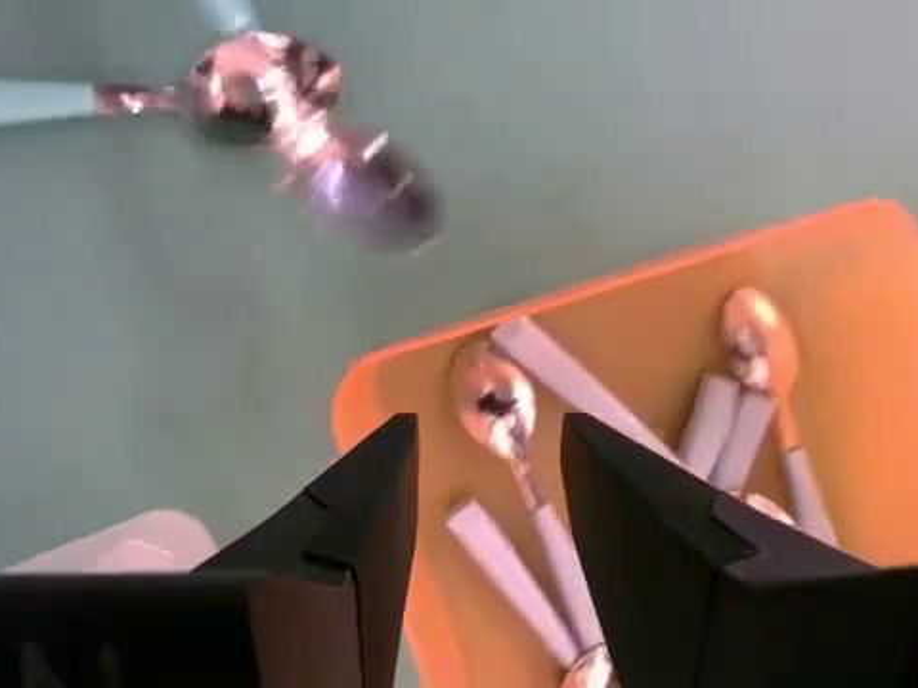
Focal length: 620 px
How far apart are the fingertips and the spoon at (758, 333) in cm? Roughly is fine. Digits only.
Answer: 18
I want to touch the orange tray at (838, 264). How should I move, in my own frame in cm? Roughly is fine. Digits only. Positive means right and up and forward.
Answer: [13, 0, 12]
